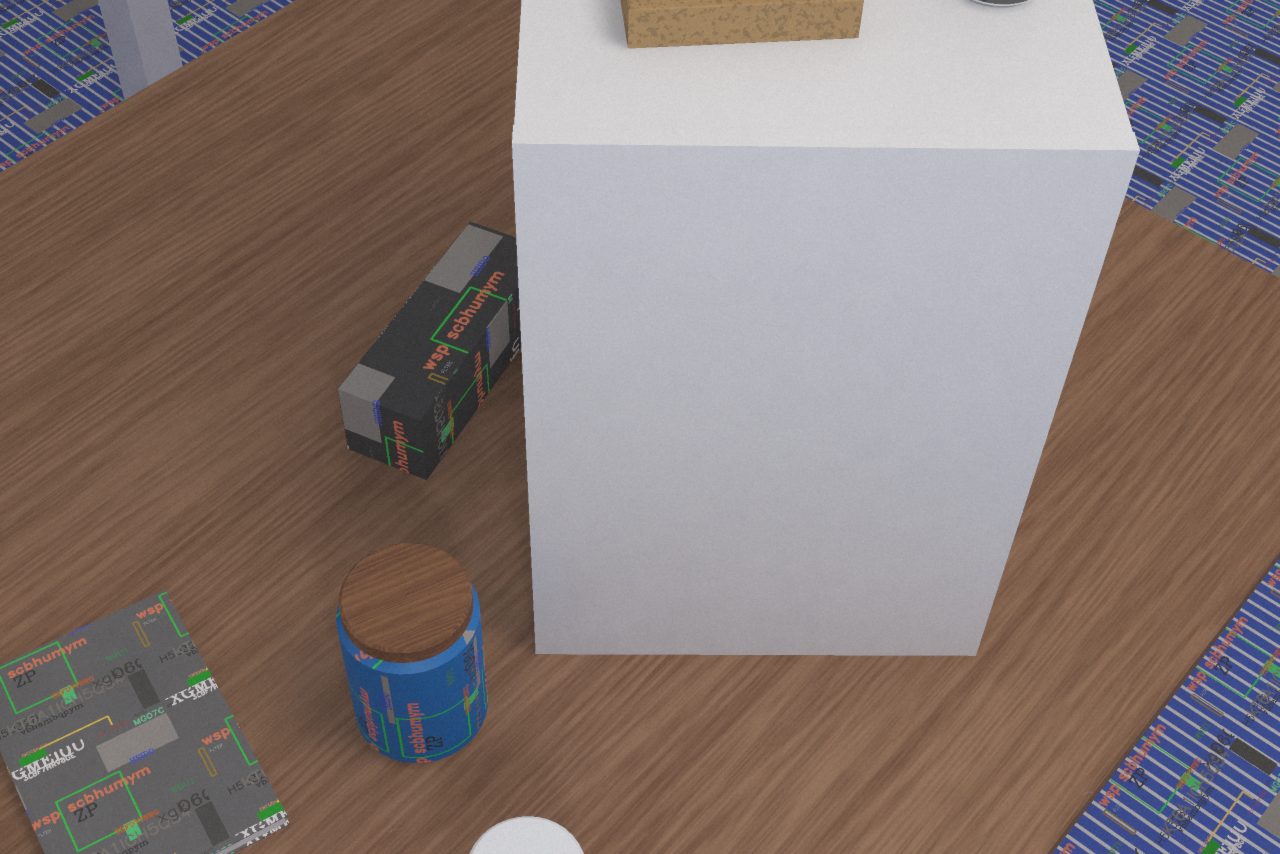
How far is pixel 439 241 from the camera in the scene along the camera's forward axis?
141.5 cm

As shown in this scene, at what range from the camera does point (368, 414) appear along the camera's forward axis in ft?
4.005

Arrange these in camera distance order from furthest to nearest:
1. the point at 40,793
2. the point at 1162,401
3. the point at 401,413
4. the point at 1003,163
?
the point at 1162,401 → the point at 401,413 → the point at 40,793 → the point at 1003,163

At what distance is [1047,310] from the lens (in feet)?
2.952

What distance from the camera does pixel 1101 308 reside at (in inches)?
54.40

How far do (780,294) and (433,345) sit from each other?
1.383 feet

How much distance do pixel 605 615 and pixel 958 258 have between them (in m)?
0.378

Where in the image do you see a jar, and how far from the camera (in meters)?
[413,652], 0.999 meters

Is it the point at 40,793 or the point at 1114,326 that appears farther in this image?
the point at 1114,326

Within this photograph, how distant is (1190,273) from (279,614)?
79.6 centimetres

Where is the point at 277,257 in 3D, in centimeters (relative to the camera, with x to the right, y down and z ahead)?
(-30.2, -14.1, 139.9)

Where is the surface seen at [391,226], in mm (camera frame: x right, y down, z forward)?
(-211, -170, 1426)

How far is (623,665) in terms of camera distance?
1.151 metres

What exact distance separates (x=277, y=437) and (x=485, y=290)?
193mm

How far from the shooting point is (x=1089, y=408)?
1.311m

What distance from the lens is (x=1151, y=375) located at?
1.335 metres

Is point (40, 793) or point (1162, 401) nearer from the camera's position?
point (40, 793)

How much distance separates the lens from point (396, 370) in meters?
1.227
